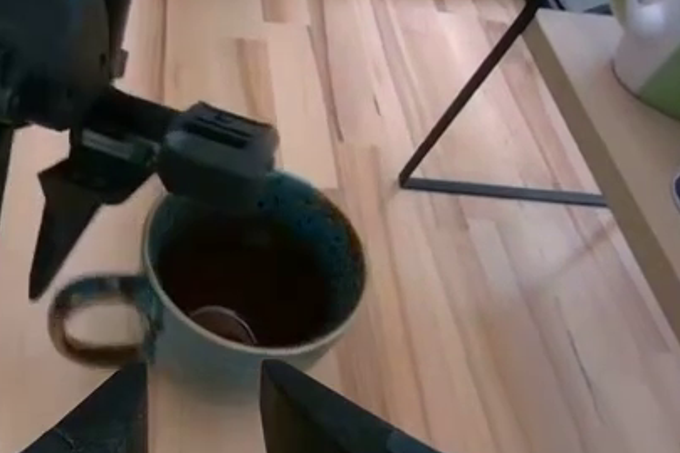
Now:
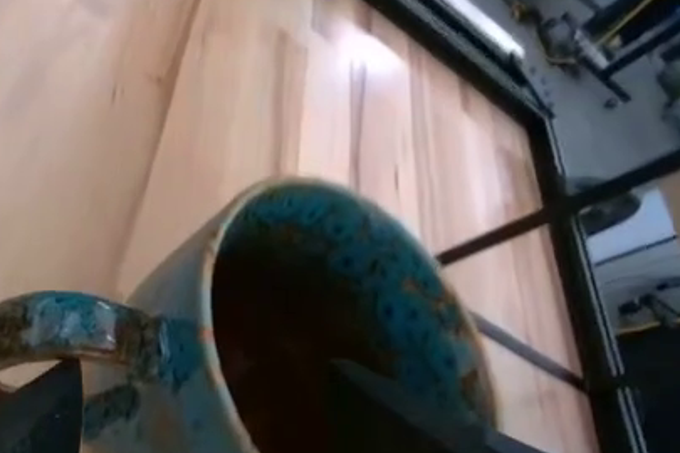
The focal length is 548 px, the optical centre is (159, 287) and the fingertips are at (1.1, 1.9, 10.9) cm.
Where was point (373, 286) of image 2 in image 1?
[283, 214]
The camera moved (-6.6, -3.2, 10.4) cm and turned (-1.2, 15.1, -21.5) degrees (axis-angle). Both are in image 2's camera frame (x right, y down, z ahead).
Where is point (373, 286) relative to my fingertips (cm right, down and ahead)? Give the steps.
Match in image 1: (283, 214)
Lens distortion: small
Corrected for the turn = (283, 214) rotated by (1.2, -15.1, 21.5) degrees = (160, 228)
Disparity in x = 160 - 373 = -213 px
Pixels from centre = 160 - 159 = 1 px
Depth = (focal length * move right - pixels from centre * move ahead) / disparity = (548 * (-6.6) - 1 * 10.4) / (-213) = (-3616.8 - 10.4) / (-213) = -3627.2 / (-213) = 17.0 cm
Right of the camera = (x - centre x) * depth / focal length = (373 - 159) * 17.0 / 548 = 6.6 cm
Down from the camera = (y - centre y) * depth / focal length = (286 - 287) * 17.0 / 548 = 0.0 cm
Offset = (right, down, depth) - fingertips = (6.6, 0.0, 17.0) - (1.1, 1.9, 10.9) = (5.5, -1.9, 6.1) cm
Is that point where the fingertips would close? no
